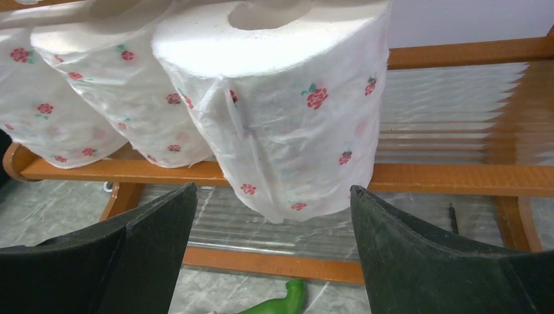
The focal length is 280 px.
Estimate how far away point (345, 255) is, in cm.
32.4
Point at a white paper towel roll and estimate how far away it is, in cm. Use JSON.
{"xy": [276, 69], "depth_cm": 10.0}
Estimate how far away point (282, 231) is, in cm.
35.4
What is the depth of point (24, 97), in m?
0.199
